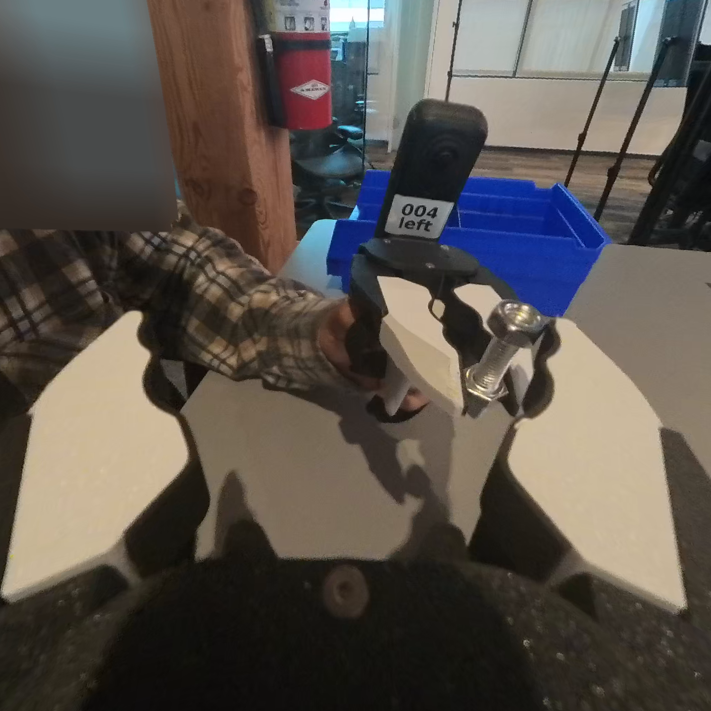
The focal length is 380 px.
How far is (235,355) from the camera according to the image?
0.36 m

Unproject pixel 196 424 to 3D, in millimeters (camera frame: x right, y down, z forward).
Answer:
(-132, 56, 321)

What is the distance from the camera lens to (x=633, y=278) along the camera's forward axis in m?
0.53

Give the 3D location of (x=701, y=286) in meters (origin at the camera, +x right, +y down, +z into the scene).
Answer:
(0.469, -0.096, 0.520)

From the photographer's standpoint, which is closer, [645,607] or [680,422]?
[645,607]

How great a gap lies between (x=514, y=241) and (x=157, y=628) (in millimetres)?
420

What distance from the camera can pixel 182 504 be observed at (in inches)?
2.72

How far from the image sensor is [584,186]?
344.7cm

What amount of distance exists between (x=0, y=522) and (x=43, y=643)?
0.90 inches

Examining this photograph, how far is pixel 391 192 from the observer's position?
235 mm

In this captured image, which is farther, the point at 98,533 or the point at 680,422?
the point at 680,422

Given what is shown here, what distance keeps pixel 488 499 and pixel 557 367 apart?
3.9 cm

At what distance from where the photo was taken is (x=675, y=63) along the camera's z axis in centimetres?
139.0

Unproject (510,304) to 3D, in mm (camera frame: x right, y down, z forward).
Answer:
(54, -19, 134)

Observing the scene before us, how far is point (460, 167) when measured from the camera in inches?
8.65

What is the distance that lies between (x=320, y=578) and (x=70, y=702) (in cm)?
2.8

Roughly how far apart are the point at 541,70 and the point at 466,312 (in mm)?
5308

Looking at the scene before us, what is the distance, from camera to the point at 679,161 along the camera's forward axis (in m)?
1.00

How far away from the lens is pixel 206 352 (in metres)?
0.37

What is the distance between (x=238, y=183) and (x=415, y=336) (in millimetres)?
644
